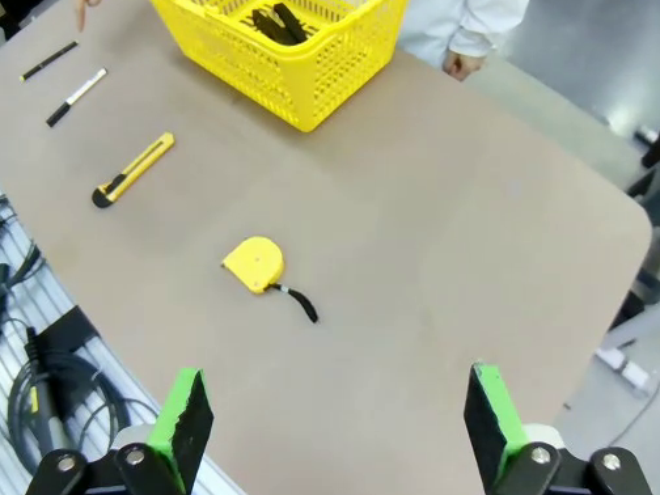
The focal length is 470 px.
The round yellow tape measure at (253,263) is at a depth of 53.5 centimeters.
From the camera's viewpoint, the farther of the yellow-and-black utility knife at (132,168) and the surface at (368,301) is the yellow-and-black utility knife at (132,168).
From the lens, the black cap at (60,114) is about 67.9 centimeters away.
The yellow basket at (274,5) appears at a camera distance of 69.4 centimeters.
In this image, the depth of the surface at (372,100) is roughly 65.0 centimeters.
Of the surface at (324,131) and the surface at (417,265), the one sitting further away is the surface at (324,131).
The segment joining the yellow basket at (274,5) and the yellow-and-black utility knife at (132,168) has a length of 34.4 centimeters.
In the comparison between the surface at (485,461) and the surface at (510,335), the closer to the camera is the surface at (485,461).
